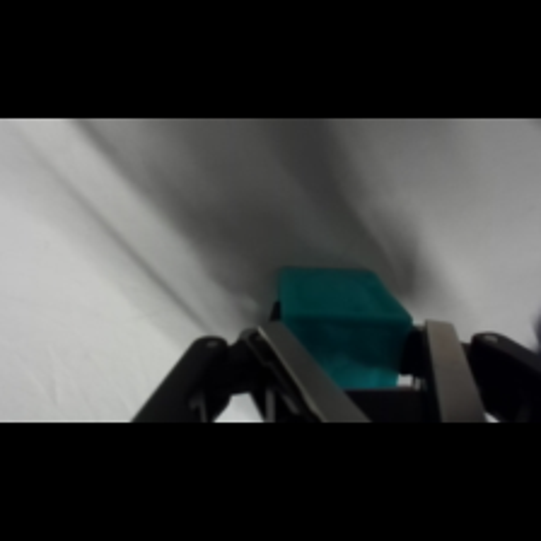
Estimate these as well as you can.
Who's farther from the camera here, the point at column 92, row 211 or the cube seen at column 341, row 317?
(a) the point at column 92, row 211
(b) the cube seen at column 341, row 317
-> (a)
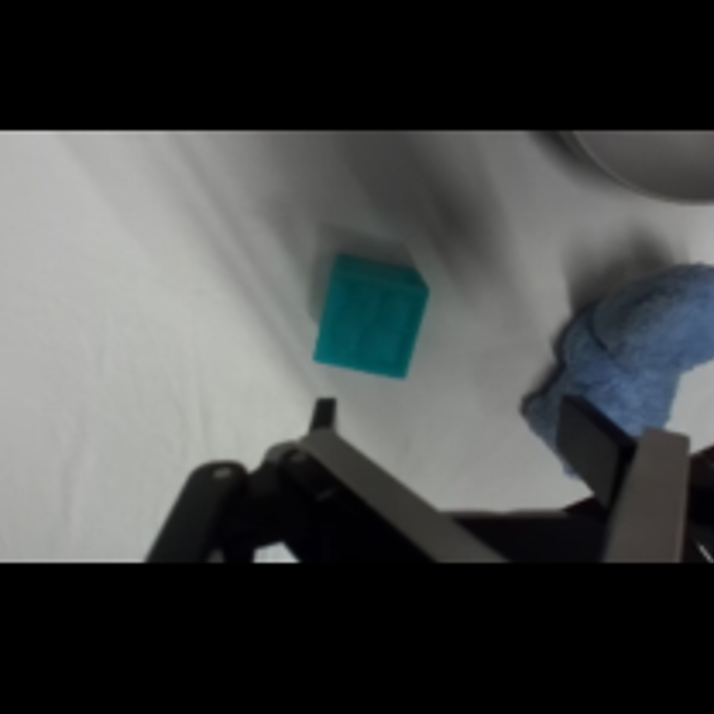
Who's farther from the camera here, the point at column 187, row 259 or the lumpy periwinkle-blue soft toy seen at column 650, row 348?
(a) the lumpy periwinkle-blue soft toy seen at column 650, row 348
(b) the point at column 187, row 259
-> (b)
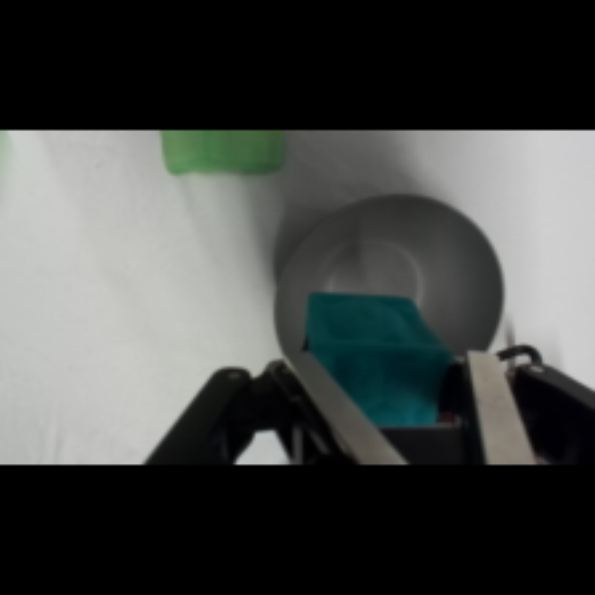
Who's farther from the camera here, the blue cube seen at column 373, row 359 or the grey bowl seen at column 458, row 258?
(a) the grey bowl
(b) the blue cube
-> (a)
